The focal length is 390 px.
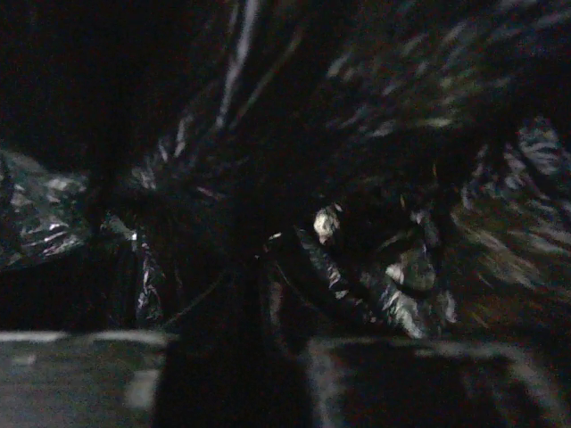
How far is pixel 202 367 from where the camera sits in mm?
42

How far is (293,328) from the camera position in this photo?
0.261ft

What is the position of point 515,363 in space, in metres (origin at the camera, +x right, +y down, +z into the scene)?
(0.019, 0.013, 0.034)

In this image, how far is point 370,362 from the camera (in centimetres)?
3.3

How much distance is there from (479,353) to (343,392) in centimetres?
1.2

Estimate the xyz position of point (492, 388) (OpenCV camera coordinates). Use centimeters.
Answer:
(1.7, 1.4, 3.2)

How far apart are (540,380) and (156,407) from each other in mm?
32

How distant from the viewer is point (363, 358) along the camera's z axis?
0.033 metres

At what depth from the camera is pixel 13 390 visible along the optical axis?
0.029m

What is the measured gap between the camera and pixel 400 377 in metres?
0.032

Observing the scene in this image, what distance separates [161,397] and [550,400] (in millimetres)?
32

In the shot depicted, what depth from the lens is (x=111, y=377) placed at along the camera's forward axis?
0.030 meters

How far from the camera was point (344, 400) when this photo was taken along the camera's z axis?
31mm

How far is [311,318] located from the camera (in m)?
0.086

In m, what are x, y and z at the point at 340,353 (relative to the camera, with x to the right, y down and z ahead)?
(0.005, 0.012, 0.033)
